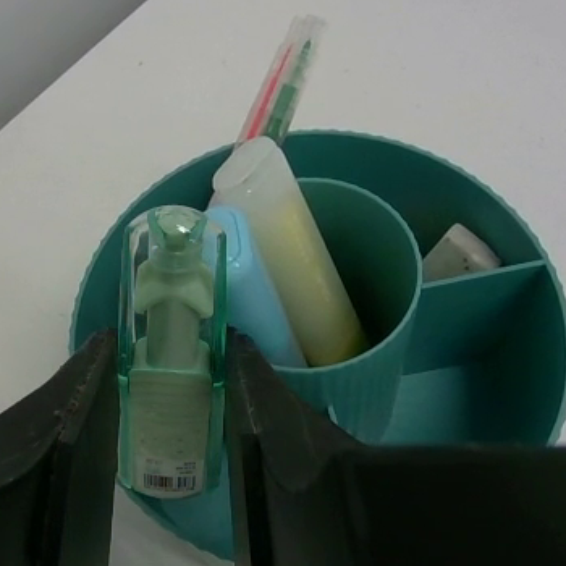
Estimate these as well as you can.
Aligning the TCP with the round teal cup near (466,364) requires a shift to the right.
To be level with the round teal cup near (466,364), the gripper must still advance 4.4 cm.
